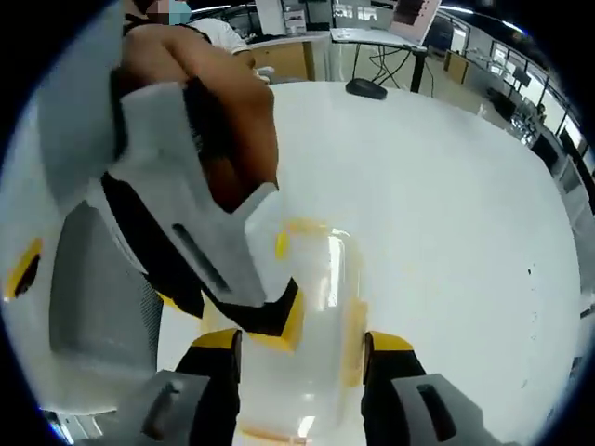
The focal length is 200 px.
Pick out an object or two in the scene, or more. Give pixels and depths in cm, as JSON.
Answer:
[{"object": "container", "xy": [316, 307], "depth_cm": 19.5}]

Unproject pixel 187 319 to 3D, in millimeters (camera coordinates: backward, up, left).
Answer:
(-202, -102, 139)

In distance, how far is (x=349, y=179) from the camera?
0.254m

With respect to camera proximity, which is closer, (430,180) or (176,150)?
(176,150)

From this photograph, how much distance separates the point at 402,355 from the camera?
0.072m

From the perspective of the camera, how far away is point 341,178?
25.6 cm

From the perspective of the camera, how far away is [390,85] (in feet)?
4.891

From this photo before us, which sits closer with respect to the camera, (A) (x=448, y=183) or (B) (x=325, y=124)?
(A) (x=448, y=183)

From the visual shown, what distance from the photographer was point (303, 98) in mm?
368

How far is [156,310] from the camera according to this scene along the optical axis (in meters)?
0.223

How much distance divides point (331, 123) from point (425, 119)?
8.89 inches

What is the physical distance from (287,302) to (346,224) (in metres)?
0.172

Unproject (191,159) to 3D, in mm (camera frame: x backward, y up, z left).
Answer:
(-39, 19, 25)

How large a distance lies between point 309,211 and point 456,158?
0.307m

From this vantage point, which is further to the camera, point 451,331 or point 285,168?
point 285,168

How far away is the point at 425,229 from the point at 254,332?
9.12 inches

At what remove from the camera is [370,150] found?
27.4cm

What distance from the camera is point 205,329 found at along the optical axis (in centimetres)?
19.6
